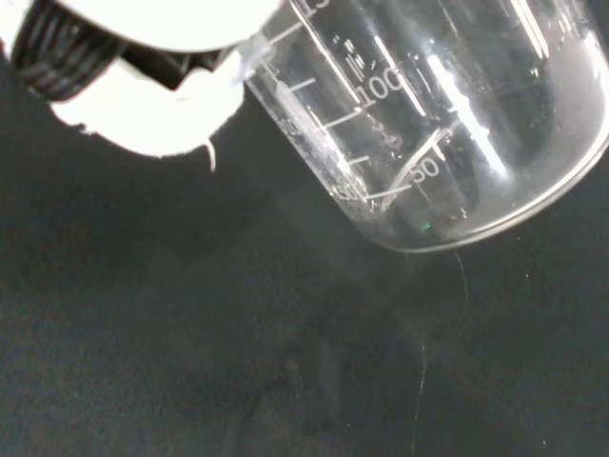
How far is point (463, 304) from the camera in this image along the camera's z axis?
315 mm

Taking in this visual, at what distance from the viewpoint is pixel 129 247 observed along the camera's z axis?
240 millimetres

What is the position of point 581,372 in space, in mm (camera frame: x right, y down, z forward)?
(166, 87, 356)

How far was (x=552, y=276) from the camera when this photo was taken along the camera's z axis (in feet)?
1.115

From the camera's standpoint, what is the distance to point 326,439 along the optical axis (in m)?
0.285

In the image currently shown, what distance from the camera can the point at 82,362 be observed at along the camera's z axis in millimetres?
236

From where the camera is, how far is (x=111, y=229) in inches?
9.31

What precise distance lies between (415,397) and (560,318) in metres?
0.107

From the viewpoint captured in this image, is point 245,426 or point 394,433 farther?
point 394,433

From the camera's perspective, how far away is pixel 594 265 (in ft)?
1.158

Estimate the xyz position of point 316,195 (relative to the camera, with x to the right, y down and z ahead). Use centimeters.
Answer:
(0.4, -1.6, 27.4)

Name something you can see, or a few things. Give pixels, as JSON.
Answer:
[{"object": "held beaker", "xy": [427, 124]}]

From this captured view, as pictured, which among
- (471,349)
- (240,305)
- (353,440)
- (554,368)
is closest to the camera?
(240,305)

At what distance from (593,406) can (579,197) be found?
0.130 m

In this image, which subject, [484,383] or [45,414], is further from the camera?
[484,383]

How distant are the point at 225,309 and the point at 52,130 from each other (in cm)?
10.2

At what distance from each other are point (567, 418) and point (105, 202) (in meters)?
0.294

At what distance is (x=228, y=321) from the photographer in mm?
260
